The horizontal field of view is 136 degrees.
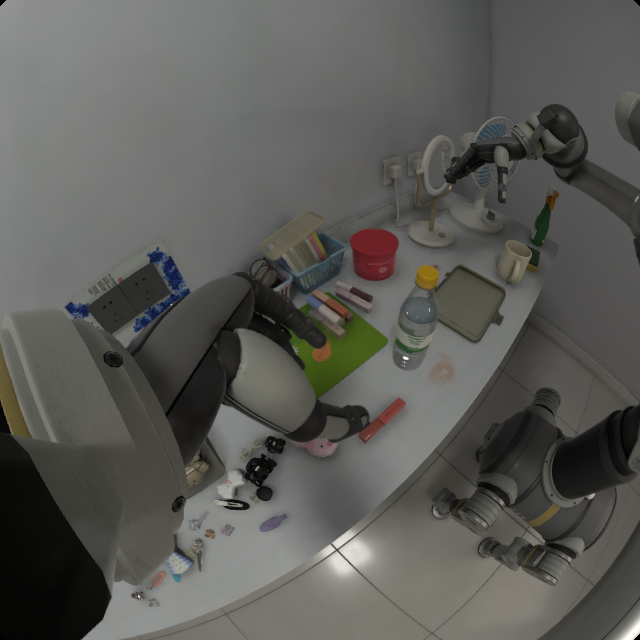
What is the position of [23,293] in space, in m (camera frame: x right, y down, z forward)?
(-0.552, -0.049, 0.281)

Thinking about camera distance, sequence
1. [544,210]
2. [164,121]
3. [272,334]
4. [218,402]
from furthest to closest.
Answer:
1. [544,210]
2. [164,121]
3. [272,334]
4. [218,402]

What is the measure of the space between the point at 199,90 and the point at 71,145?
239 mm

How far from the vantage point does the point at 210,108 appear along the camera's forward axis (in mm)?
355

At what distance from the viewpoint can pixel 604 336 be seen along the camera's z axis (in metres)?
0.925

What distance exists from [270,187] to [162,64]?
35.6cm

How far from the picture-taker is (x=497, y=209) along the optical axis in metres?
1.209

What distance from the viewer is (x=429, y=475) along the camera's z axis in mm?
963

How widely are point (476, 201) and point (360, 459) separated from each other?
89.7 centimetres

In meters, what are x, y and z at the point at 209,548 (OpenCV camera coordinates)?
(-0.180, 0.371, 0.301)

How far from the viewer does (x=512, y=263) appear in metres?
0.563

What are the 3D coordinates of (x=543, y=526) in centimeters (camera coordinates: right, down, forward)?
(58.4, 54.0, 37.9)

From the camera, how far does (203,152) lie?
40.3 cm

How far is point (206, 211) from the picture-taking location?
1.576ft

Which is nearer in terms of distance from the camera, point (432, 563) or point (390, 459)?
point (390, 459)

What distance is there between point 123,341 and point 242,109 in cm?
54.8

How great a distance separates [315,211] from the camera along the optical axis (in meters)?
0.662

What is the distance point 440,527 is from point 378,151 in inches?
54.54

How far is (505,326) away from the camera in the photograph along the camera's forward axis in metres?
0.522

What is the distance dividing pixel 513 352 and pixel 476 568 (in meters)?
1.160

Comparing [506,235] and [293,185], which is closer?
[293,185]

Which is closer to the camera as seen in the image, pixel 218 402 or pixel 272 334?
pixel 218 402

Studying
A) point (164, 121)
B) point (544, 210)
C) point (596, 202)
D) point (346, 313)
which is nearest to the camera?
point (164, 121)
